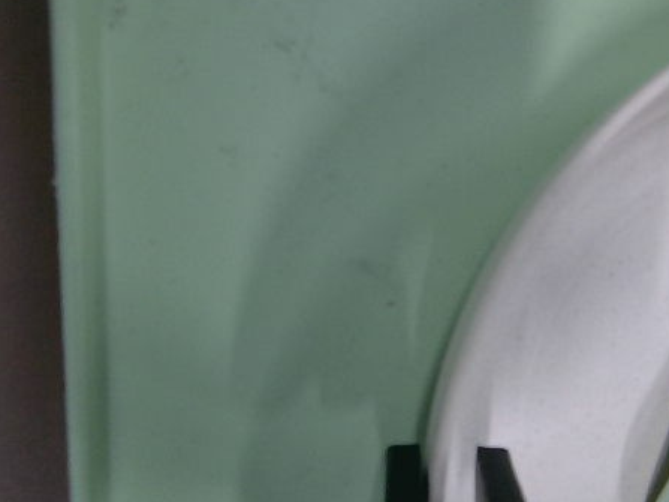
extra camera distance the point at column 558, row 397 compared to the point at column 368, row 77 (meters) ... 0.032
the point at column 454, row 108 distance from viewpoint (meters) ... 0.146
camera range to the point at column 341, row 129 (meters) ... 0.138
